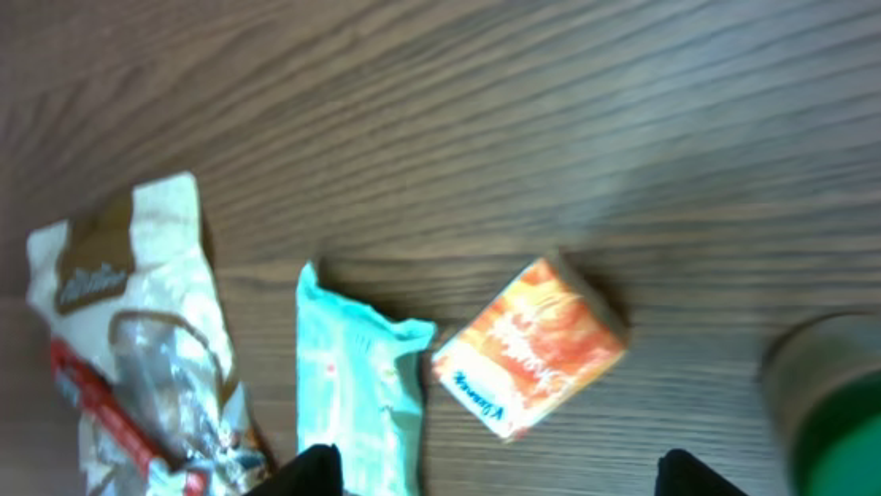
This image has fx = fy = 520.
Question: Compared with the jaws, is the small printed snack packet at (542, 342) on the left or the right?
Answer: Right.

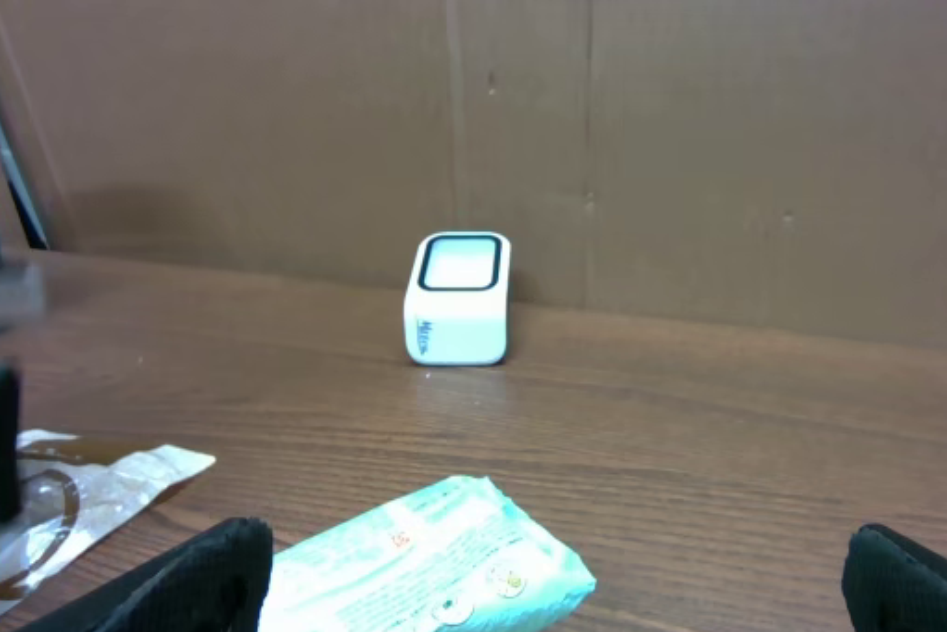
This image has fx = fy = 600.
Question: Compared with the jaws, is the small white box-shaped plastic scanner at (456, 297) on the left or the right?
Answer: Left.

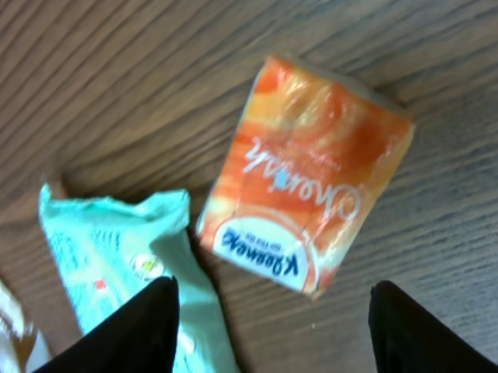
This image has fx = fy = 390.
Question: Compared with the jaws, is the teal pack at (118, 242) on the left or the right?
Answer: Left.

